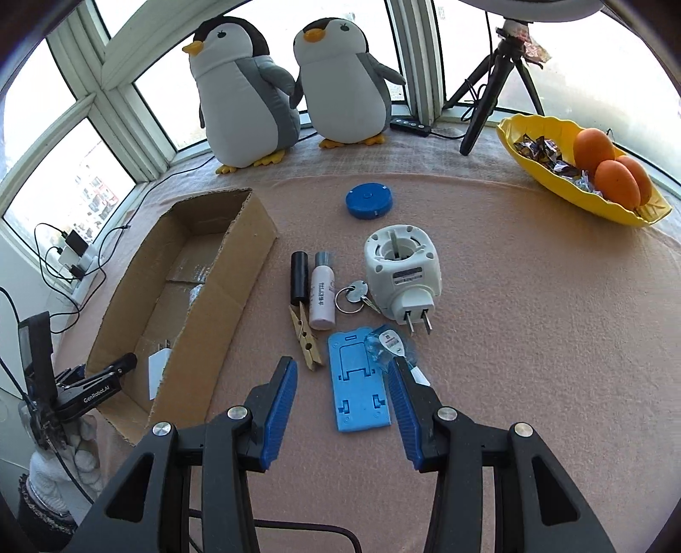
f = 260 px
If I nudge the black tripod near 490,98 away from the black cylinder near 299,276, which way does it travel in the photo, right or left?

right

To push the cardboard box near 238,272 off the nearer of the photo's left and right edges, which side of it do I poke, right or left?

right

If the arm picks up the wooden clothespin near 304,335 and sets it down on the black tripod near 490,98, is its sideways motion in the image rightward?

yes

